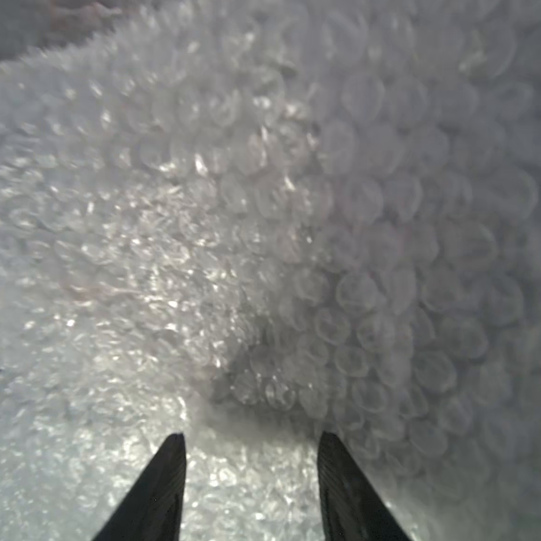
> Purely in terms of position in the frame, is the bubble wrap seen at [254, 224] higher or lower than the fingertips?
The bubble wrap seen at [254, 224] is higher in the frame.
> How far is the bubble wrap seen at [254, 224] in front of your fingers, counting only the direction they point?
Around 3 centimeters to go.
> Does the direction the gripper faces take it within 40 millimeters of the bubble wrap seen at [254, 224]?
nope
